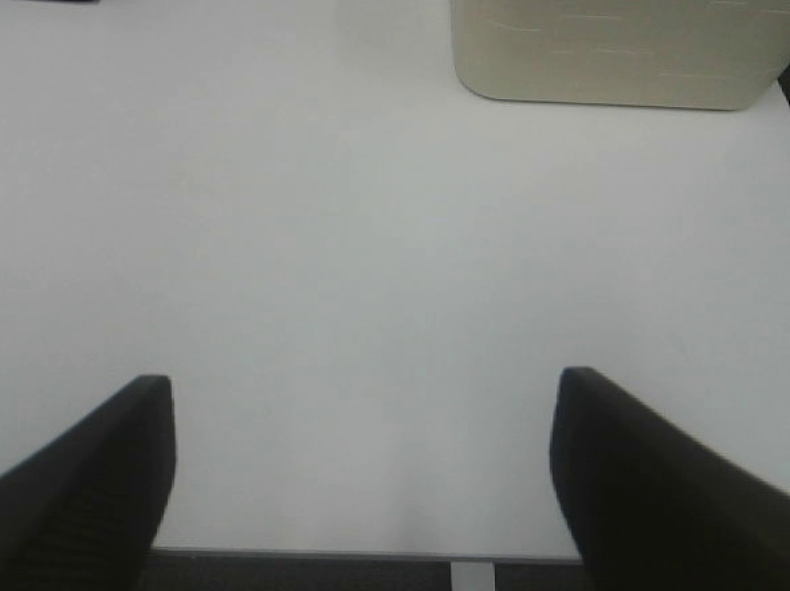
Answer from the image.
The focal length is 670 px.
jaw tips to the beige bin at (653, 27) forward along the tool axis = 0.332 meters
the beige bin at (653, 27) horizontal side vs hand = right
